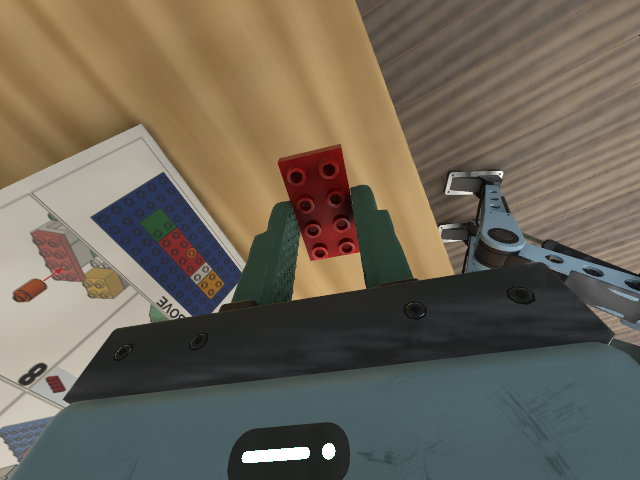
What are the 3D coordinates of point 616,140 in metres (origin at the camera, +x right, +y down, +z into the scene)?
(1.023, -0.343, 0.947)

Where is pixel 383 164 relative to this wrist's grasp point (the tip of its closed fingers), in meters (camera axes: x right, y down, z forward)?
(0.057, -0.054, 0.106)

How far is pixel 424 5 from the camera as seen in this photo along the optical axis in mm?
753

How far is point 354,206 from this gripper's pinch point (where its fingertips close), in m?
0.029

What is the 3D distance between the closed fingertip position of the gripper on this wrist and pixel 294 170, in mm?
30

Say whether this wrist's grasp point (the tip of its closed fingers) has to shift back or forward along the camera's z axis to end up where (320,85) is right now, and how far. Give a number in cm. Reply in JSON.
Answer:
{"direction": "forward", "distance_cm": 7.0}

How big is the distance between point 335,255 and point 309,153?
0.063 meters

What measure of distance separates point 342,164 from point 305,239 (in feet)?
0.160

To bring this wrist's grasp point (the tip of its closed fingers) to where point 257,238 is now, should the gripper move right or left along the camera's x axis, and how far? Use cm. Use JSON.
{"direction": "left", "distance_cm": 3.0}

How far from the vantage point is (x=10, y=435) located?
0.591ft

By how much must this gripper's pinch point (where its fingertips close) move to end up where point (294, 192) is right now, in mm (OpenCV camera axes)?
(-15, -8, -10)

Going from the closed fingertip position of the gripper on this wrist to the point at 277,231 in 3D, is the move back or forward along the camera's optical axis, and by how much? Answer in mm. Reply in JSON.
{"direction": "back", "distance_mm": 27}

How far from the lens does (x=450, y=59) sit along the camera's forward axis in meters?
0.823

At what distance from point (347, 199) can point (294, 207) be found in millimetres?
28

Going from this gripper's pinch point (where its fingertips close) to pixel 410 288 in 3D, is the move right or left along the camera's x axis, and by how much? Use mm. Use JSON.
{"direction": "right", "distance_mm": 19}

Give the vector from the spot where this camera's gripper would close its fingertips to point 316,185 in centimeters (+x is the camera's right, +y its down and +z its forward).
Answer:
(-0.4, -1.1, -1.3)

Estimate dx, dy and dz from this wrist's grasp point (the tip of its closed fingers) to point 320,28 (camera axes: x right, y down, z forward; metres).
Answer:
(-0.002, -0.137, 0.049)

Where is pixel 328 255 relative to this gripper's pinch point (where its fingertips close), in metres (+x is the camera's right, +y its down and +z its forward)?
(0.003, 0.026, 0.014)

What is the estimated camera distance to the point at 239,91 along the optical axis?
0.738 feet

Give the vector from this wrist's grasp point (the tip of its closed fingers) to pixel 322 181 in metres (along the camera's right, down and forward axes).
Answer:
(-0.001, -0.012, -0.014)
